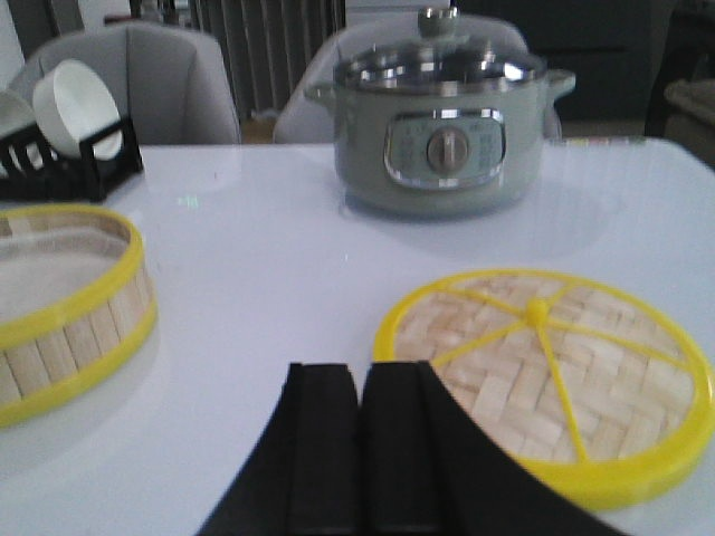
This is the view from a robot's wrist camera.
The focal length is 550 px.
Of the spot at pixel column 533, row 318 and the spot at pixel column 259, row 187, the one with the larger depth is the spot at pixel column 259, row 187.
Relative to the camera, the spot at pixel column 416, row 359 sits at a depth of 367 millimetres.
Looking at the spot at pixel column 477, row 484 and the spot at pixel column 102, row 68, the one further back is the spot at pixel column 102, row 68.
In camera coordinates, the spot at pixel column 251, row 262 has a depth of 545 millimetres.
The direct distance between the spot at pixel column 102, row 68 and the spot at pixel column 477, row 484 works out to 1123 millimetres.
